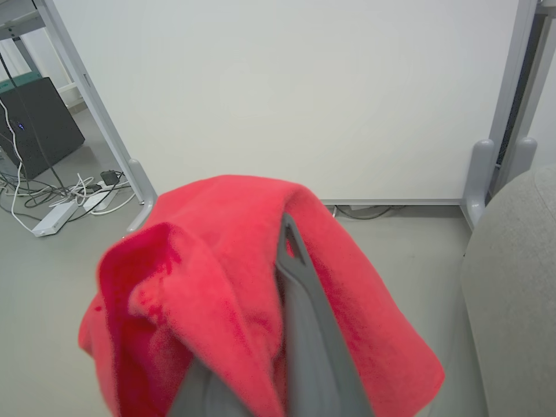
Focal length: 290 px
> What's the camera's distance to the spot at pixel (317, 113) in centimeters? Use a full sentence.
The distance from the camera to the spot at pixel (317, 113) is 65.1 cm.
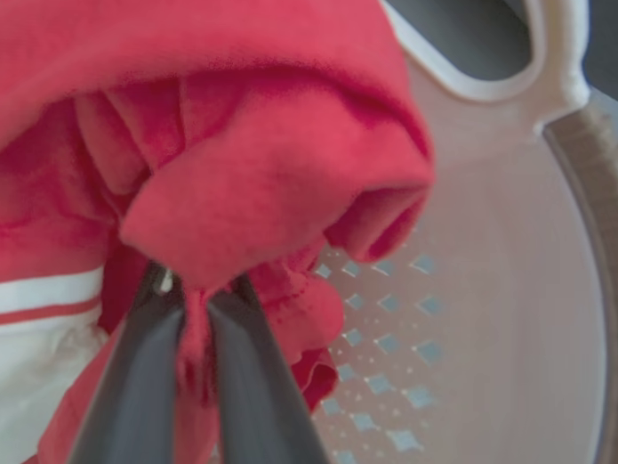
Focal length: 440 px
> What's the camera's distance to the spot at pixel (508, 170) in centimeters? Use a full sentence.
The distance from the camera to the spot at pixel (508, 170) is 11.0 cm.
